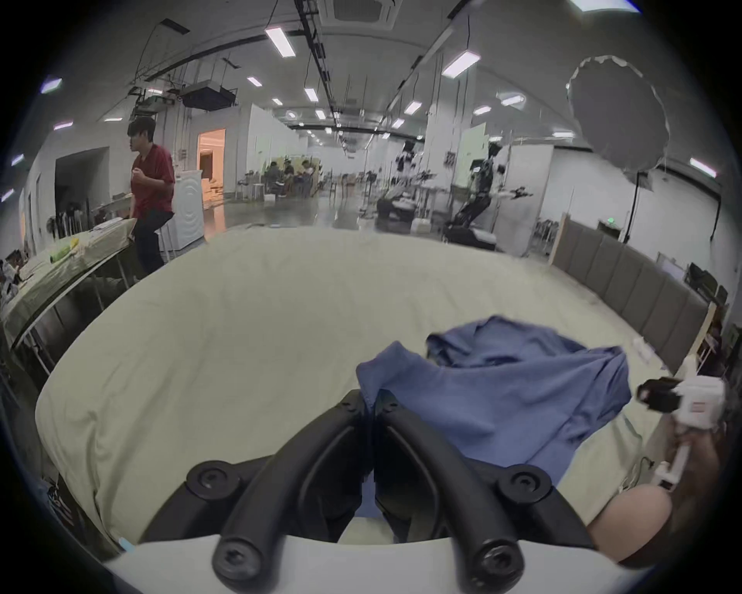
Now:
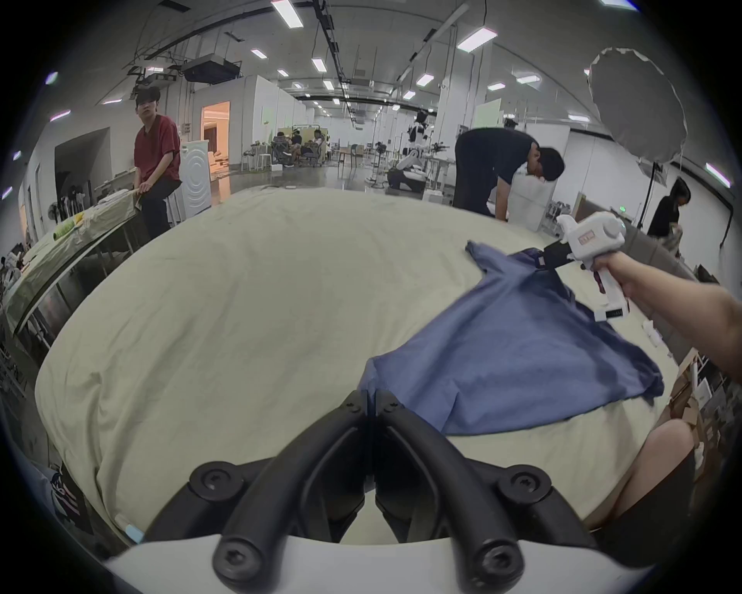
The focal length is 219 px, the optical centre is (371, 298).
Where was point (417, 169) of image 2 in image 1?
[406, 197]
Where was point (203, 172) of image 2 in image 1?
[196, 202]
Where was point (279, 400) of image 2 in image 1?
[245, 450]
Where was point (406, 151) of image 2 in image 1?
[394, 180]
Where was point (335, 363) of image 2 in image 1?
[294, 420]
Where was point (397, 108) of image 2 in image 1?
[387, 136]
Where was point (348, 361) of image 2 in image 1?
[306, 419]
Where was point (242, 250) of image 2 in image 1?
[222, 300]
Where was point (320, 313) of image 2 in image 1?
[286, 371]
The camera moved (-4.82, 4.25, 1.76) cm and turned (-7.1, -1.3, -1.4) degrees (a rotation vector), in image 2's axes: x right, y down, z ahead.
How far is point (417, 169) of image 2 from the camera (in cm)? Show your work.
In image 1: (406, 197)
Lens distortion: too large to triangulate
Estimated depth ≈ 378.2 cm
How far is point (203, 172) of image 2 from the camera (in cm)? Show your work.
In image 1: (196, 202)
Lens distortion: too large to triangulate
Estimated depth ≈ 173.7 cm
